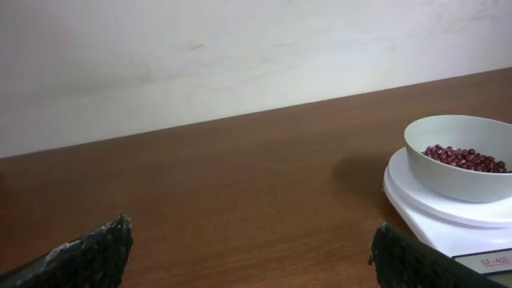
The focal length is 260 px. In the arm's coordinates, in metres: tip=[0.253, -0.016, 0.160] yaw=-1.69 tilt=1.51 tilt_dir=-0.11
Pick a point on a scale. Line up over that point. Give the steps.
Scale: pixel (465, 228)
Going straight down, the gripper lands: below the image
Offset right in the image ≈ 0.184 m
Offset up in the image ≈ 0.113 m
Image right, in the arm's axes = (cos(yaw), sin(yaw)) = (cos(-1.69), sin(-1.69)) = (-0.119, -0.993)
Image up, in the arm's axes = (-sin(yaw), cos(yaw)) = (0.993, -0.119)
Move = offset right * image right + offset up * image up = 0.184 * (-0.119, -0.993) + 0.113 * (0.993, -0.119) = (0.090, -0.196) m
Goal = tip + move = (0.253, -0.016) + (0.090, -0.196) = (0.343, -0.212) m
Length of the move = sqrt(0.090^2 + (-0.196)^2) = 0.216 m
Lined up to begin with (within 0.02 m)? 0.216 >= 0.02, so no
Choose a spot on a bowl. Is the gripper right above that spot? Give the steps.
Bowl: pixel (465, 132)
Going straight down, the gripper lands: below the image
Offset right in the image ≈ 0.242 m
Offset up in the image ≈ 0.216 m
Image right, in the arm's axes = (cos(yaw), sin(yaw)) = (cos(-1.69), sin(-1.69)) = (-0.119, -0.993)
Image up, in the arm's axes = (-sin(yaw), cos(yaw)) = (0.993, -0.119)
Move = offset right * image right + offset up * image up = 0.242 * (-0.119, -0.993) + 0.216 * (0.993, -0.119) = (0.186, -0.266) m
Goal = tip + move = (0.253, -0.016) + (0.186, -0.266) = (0.439, -0.282) m
Length of the move = sqrt(0.186^2 + (-0.266)^2) = 0.325 m
Lined up (within 0.02 m)? 0.325 >= 0.02, so no
